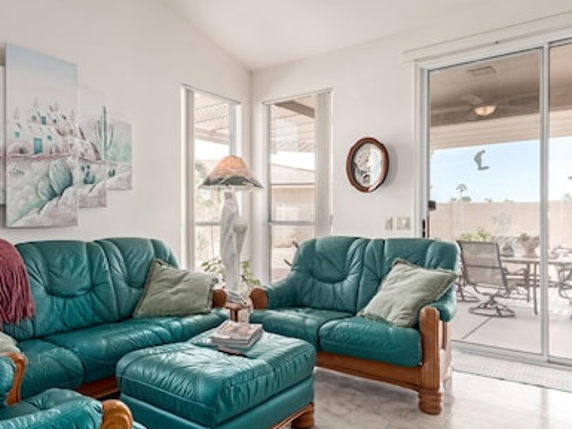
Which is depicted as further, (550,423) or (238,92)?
(238,92)

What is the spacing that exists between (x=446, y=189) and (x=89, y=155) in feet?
9.93

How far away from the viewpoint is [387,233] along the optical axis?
14.1ft

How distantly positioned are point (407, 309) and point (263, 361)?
113 centimetres

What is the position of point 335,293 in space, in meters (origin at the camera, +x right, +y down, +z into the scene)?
(0.37, 0.60, 3.54)

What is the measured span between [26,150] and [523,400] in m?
3.62

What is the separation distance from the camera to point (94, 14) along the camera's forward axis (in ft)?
11.7

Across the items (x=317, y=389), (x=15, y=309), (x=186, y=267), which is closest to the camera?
(x=15, y=309)

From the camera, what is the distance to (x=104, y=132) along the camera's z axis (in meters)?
3.60

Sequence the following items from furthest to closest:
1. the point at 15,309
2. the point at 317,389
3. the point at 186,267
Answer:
the point at 186,267, the point at 317,389, the point at 15,309

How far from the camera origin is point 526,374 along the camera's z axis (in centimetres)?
342

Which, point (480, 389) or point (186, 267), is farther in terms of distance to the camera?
point (186, 267)

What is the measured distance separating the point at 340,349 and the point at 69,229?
85.3 inches

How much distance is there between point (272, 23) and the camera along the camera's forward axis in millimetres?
4335

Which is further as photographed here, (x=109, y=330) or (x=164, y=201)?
(x=164, y=201)

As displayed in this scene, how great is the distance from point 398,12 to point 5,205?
3440 mm

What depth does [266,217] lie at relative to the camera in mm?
5149

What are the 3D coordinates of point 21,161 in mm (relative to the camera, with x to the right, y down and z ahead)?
(-1800, -362, 3003)

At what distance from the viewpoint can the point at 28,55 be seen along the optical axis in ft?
10.1

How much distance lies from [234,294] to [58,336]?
1082mm

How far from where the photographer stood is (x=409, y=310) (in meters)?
2.88

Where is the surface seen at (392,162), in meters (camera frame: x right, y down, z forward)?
(0.97, -0.47, 4.29)

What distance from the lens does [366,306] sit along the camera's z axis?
128 inches
